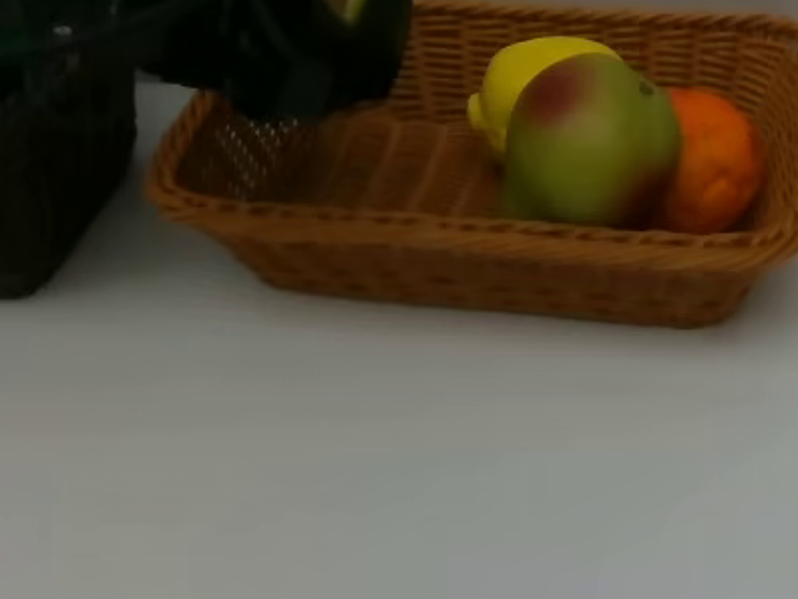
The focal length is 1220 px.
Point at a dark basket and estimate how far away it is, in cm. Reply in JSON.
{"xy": [23, 179], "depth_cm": 55.9}
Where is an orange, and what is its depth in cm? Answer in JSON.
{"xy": [716, 185], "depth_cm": 56.4}
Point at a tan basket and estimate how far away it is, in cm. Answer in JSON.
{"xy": [314, 181], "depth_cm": 64.7}
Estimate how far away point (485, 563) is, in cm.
48.1
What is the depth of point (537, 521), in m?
0.49
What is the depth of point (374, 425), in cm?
53.3
